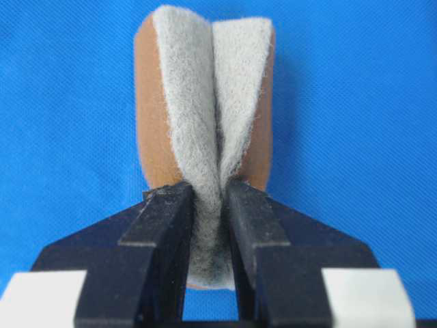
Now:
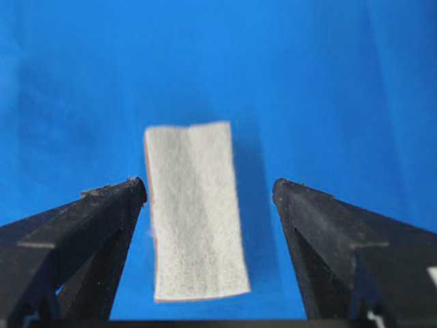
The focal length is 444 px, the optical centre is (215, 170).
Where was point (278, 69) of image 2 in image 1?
out of view
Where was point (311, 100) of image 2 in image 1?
out of view
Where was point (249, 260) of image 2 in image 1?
hidden
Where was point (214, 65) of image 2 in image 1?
out of view
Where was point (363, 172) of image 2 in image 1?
out of view
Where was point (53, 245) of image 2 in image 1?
on the gripper
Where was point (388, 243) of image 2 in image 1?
on the gripper
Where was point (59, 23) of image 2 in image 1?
out of view
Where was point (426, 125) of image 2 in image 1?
out of view
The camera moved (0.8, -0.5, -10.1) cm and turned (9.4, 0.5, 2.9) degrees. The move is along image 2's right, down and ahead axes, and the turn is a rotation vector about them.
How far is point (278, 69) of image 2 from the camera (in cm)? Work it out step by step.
In image 1: out of view, so can't triangulate
Estimated depth ≈ 32.4 cm
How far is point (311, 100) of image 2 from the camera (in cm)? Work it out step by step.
In image 1: out of view, so can't triangulate
Estimated depth ≈ 31.8 cm
